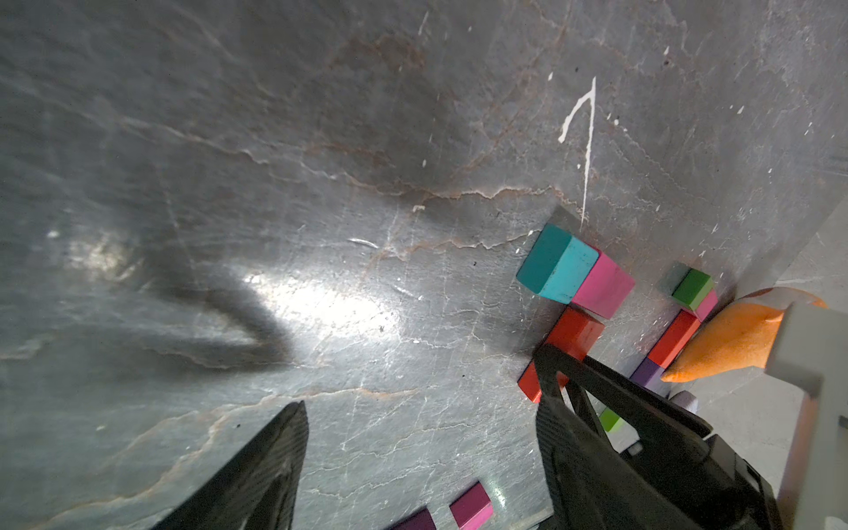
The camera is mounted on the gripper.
the teal block at pixel x=561, y=260 gripper-relative location (cm; use signs: + is left and down and forward)	[-6.1, -2.6, 5.4]
end effector to the red rectangular block at pixel x=681, y=330 axial (cm)	17.9
the red rectangular block at pixel x=681, y=330 L/R	right
the magenta block at pixel x=605, y=289 left or right of hand	right
